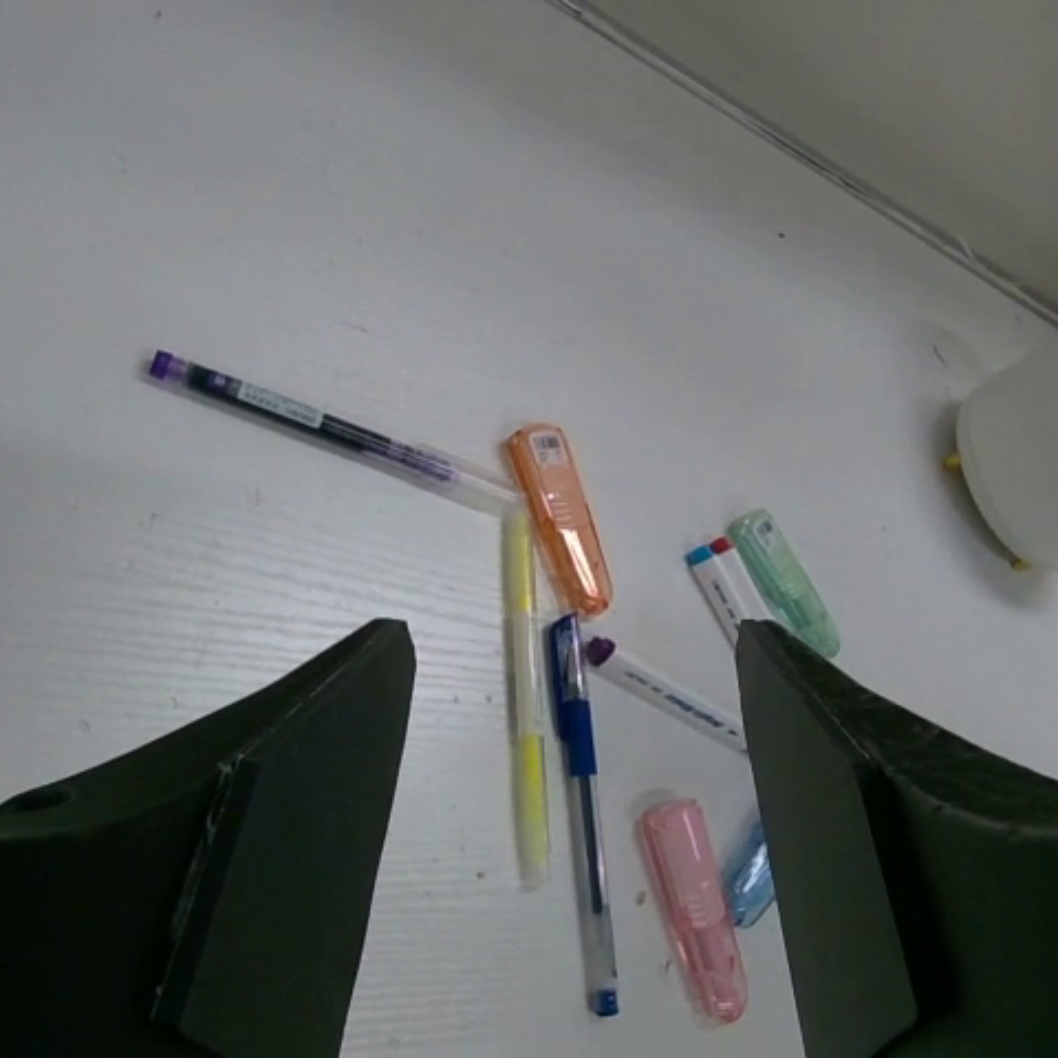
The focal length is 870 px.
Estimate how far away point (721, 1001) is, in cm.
33.2
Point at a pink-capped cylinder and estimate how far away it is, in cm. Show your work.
Position in the image: (684, 869)
Opposite edges: (664, 923), (725, 905)
Size in the image = √((725 - 664)² + (923 - 905)²) = 64 px
True size ≈ 2.5 cm
Distance = focal length × true size / size in the image = 870 × 2.5 / 64 = 34.0 cm
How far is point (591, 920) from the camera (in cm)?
31.8
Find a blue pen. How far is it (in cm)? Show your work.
Position in the image: (563, 640)
Opposite edges: (561, 618), (608, 1015)
Size in the image = √((608 - 561)² + (1015 - 618)²) = 400 px
True size ≈ 14.6 cm
Distance = focal length × true size / size in the image = 870 × 14.6 / 400 = 31.8 cm
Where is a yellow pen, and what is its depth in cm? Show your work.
Position in the image: (519, 567)
Opposite edges: (514, 510), (536, 886)
Size in the image = √((536 - 514)² + (886 - 510)²) = 377 px
True size ≈ 14.6 cm
Distance = focal length × true size / size in the image = 870 × 14.6 / 377 = 33.7 cm
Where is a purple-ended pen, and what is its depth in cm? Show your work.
Position in the image: (415, 463)
Opposite edges: (152, 358), (517, 503)
Size in the image = √((517 - 152)² + (503 - 358)²) = 393 px
True size ≈ 14.4 cm
Distance = focal length × true size / size in the image = 870 × 14.4 / 393 = 31.9 cm
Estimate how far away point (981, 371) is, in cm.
67.7
